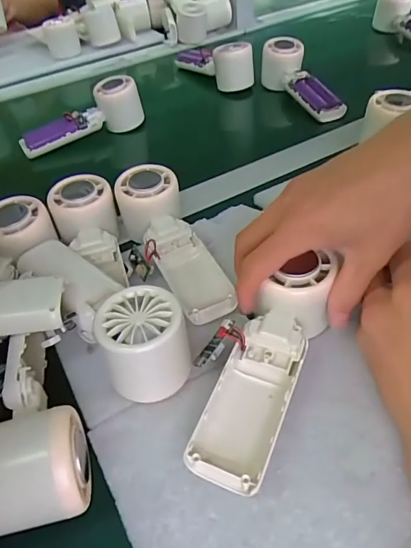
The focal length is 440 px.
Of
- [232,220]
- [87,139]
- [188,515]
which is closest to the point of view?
[188,515]

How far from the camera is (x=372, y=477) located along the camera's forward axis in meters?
0.247

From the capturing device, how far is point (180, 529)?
23.5 cm

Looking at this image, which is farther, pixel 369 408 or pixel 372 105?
pixel 372 105

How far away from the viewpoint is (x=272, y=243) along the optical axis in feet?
0.879

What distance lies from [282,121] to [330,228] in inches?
17.76

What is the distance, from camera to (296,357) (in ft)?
0.910

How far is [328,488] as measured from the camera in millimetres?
244

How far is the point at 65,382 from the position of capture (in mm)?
302

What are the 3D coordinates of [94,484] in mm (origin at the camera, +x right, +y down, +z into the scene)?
(-64, 121, 252)

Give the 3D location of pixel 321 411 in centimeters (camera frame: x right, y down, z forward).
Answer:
(7.0, 8.4, 27.3)

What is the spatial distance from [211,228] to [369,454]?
0.747 feet

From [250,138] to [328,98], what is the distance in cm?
13.1

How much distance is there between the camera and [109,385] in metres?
0.292

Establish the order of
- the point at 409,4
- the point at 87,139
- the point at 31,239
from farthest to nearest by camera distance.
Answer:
the point at 409,4
the point at 87,139
the point at 31,239

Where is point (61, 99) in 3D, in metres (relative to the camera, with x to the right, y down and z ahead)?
(-0.268, -0.324, 0.797)

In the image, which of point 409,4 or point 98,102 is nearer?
point 98,102

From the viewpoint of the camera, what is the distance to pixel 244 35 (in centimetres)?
84.5

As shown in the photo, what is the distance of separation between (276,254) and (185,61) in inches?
21.73

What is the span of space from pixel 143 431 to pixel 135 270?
13.5cm

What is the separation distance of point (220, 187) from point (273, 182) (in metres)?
0.057

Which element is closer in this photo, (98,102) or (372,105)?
(372,105)

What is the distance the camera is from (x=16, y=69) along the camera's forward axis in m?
0.792
